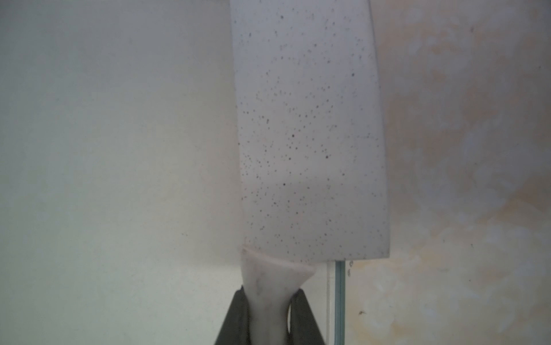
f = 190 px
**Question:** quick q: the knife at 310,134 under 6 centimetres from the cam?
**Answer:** No.

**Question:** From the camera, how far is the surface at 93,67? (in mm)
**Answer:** Depth: 143 millimetres.

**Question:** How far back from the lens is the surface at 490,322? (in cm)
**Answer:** It's 14.5 centimetres away.

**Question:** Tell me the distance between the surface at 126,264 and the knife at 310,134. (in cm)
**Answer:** That's roughly 15.5 centimetres.

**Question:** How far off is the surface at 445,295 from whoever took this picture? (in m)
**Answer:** Close to 0.145 metres.

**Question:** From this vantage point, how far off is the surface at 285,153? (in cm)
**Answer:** 9.6 centimetres or so.

